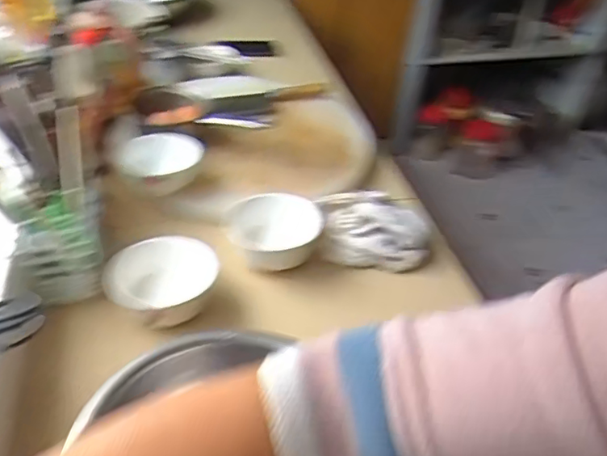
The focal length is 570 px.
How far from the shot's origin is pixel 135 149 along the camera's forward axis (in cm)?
91.2

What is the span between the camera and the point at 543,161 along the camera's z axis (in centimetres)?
244.1

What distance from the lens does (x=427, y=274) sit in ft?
2.721

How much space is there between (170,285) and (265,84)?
0.594 metres

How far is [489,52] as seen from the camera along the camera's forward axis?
7.498ft

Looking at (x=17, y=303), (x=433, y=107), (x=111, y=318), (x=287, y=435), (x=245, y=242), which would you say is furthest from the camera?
(x=433, y=107)

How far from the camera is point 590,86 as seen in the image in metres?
2.492

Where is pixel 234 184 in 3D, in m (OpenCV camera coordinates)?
(-0.116, -0.073, 0.958)

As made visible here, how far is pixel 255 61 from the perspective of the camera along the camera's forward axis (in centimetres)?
135.1

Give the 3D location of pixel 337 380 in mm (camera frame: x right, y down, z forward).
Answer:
(15, 66, 250)

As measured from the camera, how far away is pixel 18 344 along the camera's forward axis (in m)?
0.539

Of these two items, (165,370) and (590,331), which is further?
(165,370)

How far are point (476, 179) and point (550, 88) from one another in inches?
20.15

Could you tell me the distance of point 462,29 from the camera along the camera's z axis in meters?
2.221

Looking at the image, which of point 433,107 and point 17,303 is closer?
point 17,303

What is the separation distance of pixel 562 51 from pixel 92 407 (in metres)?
2.407

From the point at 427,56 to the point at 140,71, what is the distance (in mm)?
1251

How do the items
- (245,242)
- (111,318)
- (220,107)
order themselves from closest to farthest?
(111,318) < (245,242) < (220,107)

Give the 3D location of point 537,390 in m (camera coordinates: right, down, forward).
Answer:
(0.083, 0.058, 0.209)

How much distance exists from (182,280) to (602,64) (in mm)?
2356

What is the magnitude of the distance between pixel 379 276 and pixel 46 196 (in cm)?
45.8

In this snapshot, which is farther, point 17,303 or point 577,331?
point 17,303

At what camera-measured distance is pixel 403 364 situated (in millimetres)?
235
